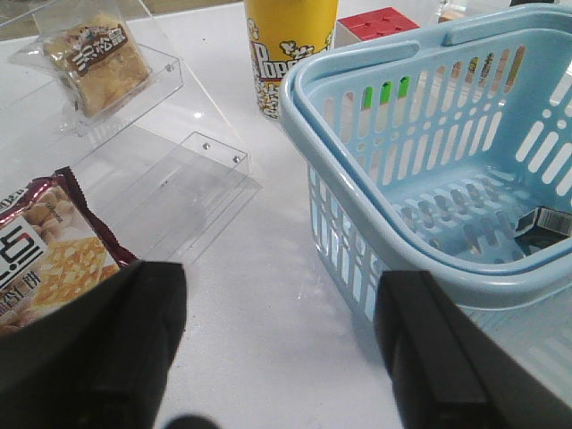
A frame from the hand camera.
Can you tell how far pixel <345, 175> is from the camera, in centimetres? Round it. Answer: 26 cm
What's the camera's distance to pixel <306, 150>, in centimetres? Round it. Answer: 29 cm
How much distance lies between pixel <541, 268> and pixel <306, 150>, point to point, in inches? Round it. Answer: 6 in
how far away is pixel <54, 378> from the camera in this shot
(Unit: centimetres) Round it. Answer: 7 cm
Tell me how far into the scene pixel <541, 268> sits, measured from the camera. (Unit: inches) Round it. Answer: 9 in
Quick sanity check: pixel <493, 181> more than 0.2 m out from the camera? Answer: yes
